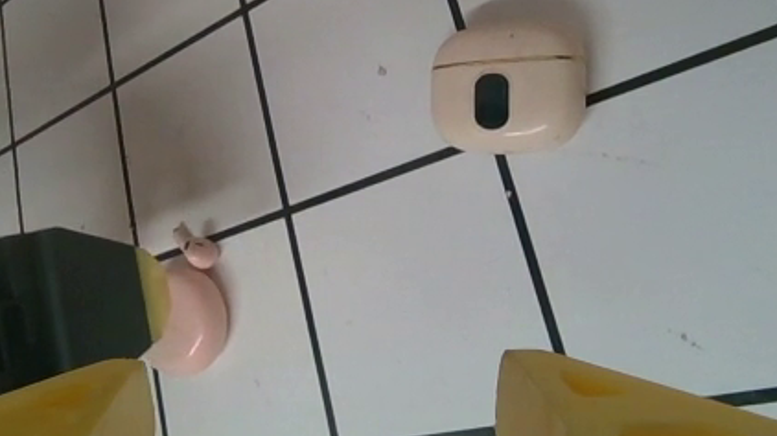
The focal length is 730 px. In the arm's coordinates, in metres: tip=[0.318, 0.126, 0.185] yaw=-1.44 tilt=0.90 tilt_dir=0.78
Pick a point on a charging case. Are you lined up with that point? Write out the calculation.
Charging case: at (509, 81)
Spot straight below the gripper: (653, 321)
Gap right in the picture ≈ -0.030 m
Gap up in the picture ≈ 0.078 m
Picture right, in the arm's axes = (cos(yaw), sin(yaw)) = (cos(-1.44), sin(-1.44)) = (0.130, -0.991)
Picture up, in the arm's axes = (-sin(yaw), cos(yaw)) = (0.991, 0.130)
Move = gap right × picture right + gap up × picture up = -0.030 × (0.130, -0.991) + 0.078 × (0.991, 0.130) = (0.073, 0.040) m
Goal = tip + move = (0.318, 0.126) + (0.073, 0.040) = (0.391, 0.166) m
Distance to move = √(0.073² + 0.040²) = 0.083 m
Lined up (within 0.02 m)? 0.083 ≥ 0.02, so no
